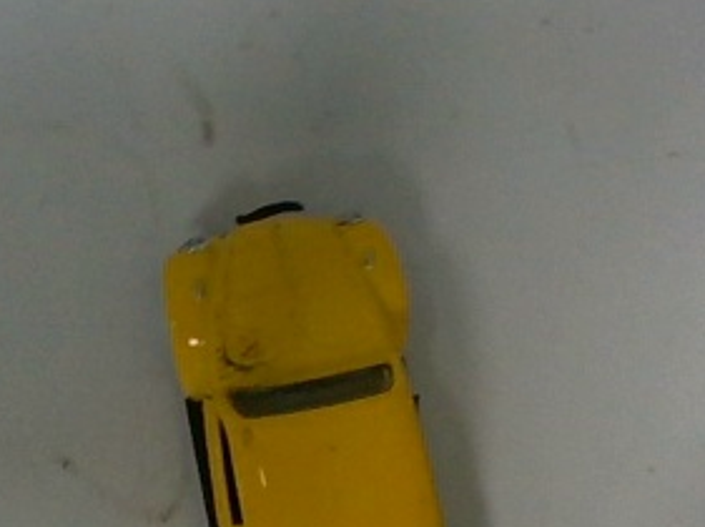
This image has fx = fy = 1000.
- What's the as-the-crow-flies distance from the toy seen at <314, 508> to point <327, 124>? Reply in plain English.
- Looks like 9.5 cm.
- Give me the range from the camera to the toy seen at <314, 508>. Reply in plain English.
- Around 16.3 cm.
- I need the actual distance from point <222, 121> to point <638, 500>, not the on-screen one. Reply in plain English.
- Roughly 12.4 cm in a straight line.
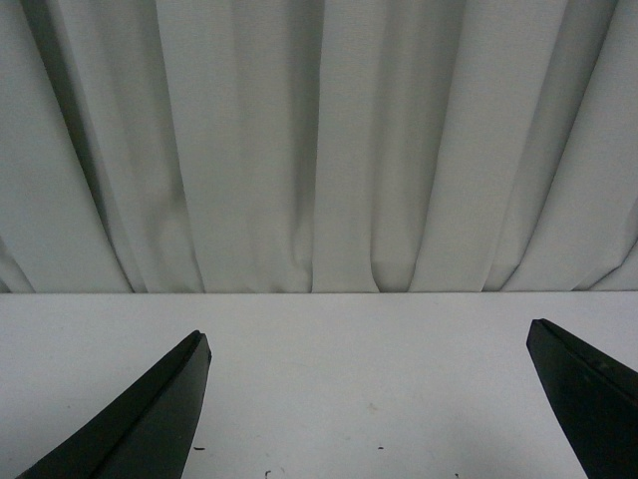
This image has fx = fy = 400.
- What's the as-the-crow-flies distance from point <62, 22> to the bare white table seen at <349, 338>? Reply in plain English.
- Looks like 40.9 cm.
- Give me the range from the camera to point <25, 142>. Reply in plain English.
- Around 38.9 cm.
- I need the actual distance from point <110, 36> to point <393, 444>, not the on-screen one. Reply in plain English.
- Roughly 43.3 cm in a straight line.
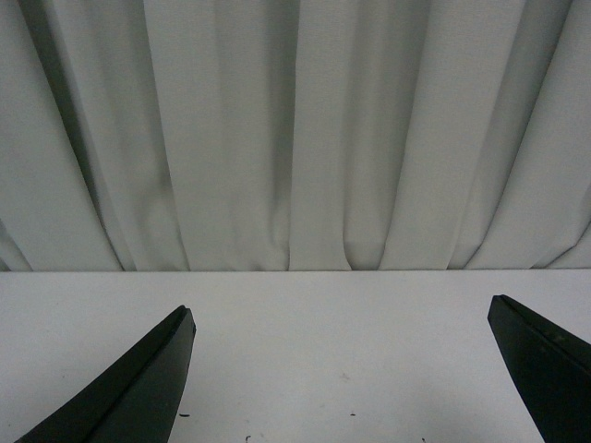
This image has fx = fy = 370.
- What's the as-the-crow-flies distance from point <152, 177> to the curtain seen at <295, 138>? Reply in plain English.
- Looks like 18.2 cm.
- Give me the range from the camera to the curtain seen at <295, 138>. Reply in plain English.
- Around 38.8 cm.
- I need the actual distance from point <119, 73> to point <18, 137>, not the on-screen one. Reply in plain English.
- Roughly 13.9 cm in a straight line.
